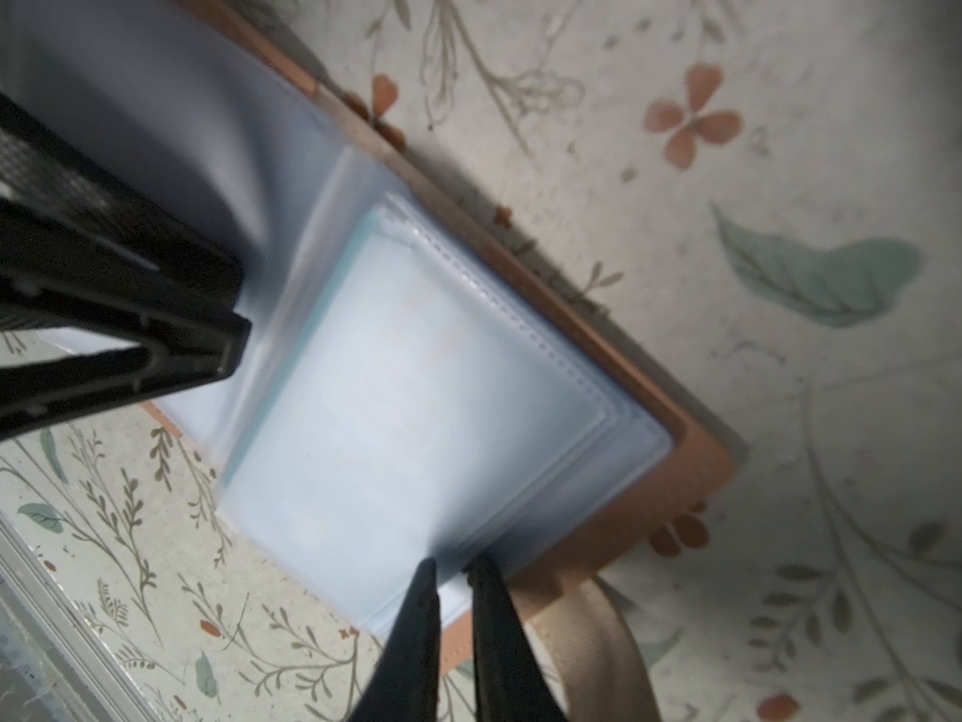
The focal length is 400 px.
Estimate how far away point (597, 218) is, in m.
0.07
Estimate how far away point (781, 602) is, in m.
0.08
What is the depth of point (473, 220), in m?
0.07
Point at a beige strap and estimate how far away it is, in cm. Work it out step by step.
Pixel: (582, 630)
Edges: (560, 677), (636, 645)
Size in the image = √((636 - 560)² + (677 - 645)²) = 82 px
Actual size ≈ 2.0 cm
Depth = focal length × actual size / size in the image = 400 × 2.0 / 82 = 9.8 cm
